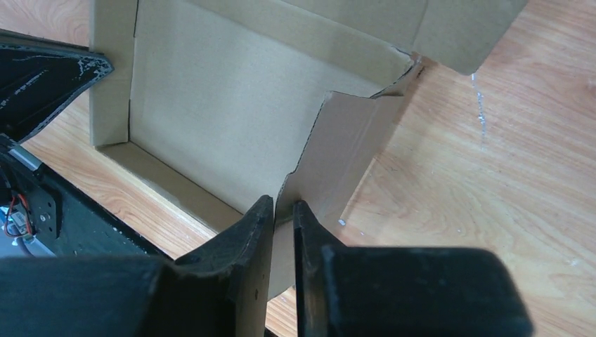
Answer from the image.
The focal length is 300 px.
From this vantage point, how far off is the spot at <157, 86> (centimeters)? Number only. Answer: 23.4
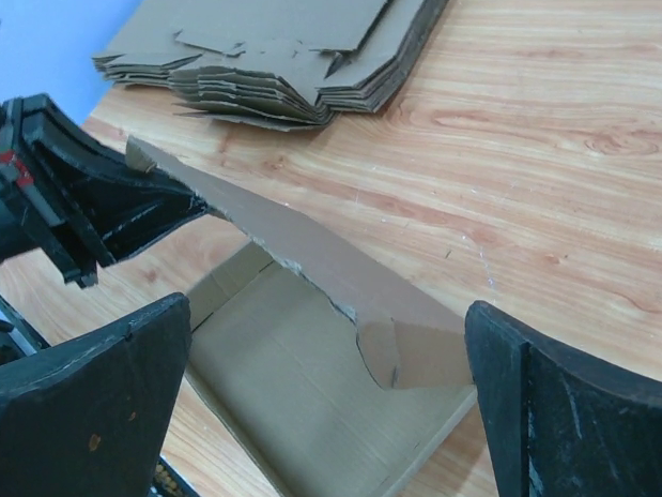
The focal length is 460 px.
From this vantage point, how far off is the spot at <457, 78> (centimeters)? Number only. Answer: 41.2
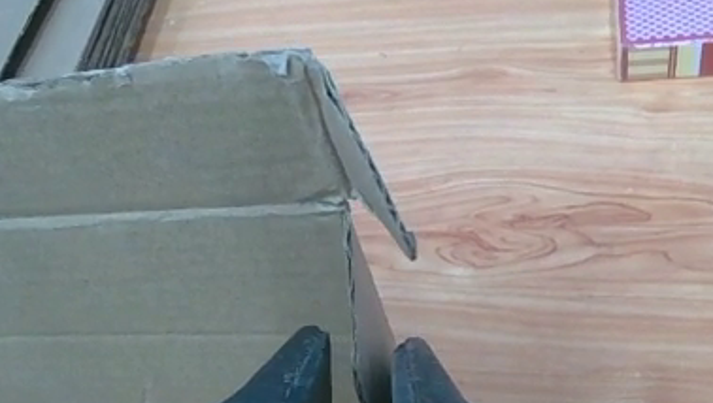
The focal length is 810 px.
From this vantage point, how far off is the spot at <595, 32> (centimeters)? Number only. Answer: 36.7
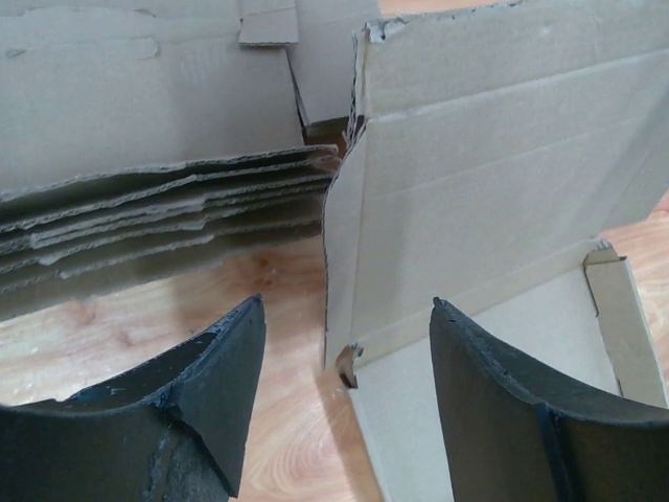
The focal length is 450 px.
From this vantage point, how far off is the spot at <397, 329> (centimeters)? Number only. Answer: 25.4
